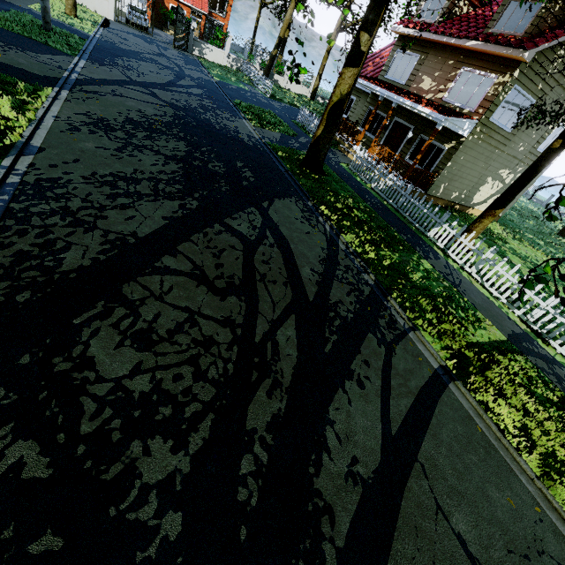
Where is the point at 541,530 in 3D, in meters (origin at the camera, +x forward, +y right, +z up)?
(3.55, 3.26, -3.12)

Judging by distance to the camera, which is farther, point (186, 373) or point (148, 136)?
point (148, 136)

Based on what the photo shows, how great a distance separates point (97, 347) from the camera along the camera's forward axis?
10.4 ft

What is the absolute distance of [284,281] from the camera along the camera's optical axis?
5.40 m

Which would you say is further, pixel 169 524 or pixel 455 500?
pixel 455 500

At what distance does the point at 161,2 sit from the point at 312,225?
40338mm

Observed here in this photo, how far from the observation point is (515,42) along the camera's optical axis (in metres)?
10.9

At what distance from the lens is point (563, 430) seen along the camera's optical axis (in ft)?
16.3

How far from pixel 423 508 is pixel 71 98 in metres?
12.1

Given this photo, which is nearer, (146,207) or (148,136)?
(146,207)

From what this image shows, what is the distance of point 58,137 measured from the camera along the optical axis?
20.6 feet

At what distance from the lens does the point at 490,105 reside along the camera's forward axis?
12.0 meters

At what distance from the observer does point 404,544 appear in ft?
9.37

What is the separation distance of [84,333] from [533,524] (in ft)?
19.6

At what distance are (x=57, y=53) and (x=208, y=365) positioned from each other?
14.4 m

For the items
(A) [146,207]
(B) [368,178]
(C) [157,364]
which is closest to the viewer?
(C) [157,364]

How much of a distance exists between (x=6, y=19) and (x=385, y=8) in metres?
14.4

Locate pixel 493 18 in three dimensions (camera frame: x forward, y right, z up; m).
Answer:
(12.02, 8.96, 11.22)

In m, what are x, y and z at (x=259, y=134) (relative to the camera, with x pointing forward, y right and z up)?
(13.05, -1.04, 6.83)

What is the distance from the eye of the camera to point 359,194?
11.4 m

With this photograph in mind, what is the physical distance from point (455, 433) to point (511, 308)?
5850 mm

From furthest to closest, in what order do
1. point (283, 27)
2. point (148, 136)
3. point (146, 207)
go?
point (283, 27)
point (148, 136)
point (146, 207)

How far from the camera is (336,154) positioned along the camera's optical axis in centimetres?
1569
